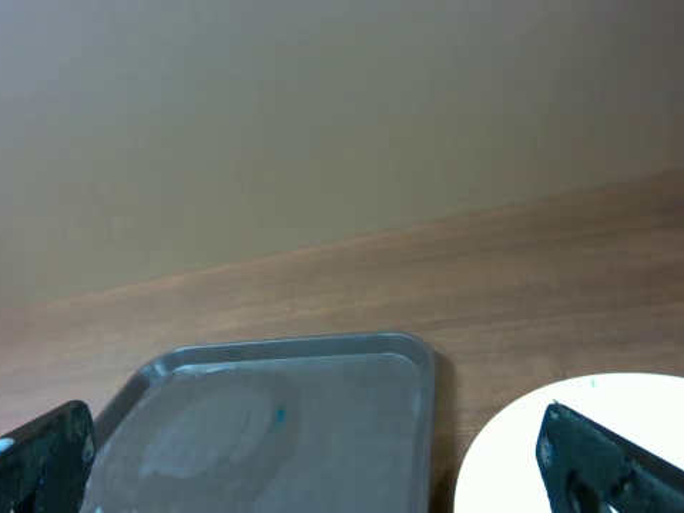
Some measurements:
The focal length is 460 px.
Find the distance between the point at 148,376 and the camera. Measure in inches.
17.7
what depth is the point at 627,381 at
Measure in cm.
27.2
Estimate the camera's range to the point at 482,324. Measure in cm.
40.3
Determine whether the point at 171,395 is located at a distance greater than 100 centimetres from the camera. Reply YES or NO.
NO.
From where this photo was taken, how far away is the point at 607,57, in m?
0.508
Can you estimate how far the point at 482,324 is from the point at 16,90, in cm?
64.1
